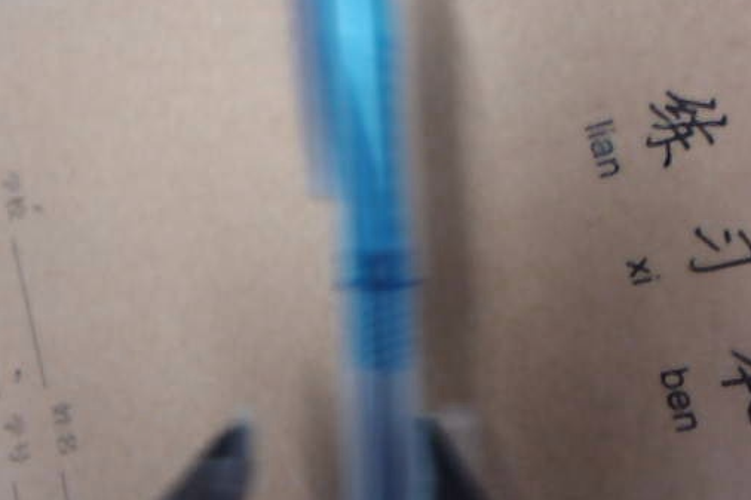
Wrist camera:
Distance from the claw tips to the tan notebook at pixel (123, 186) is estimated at 0.074 m.
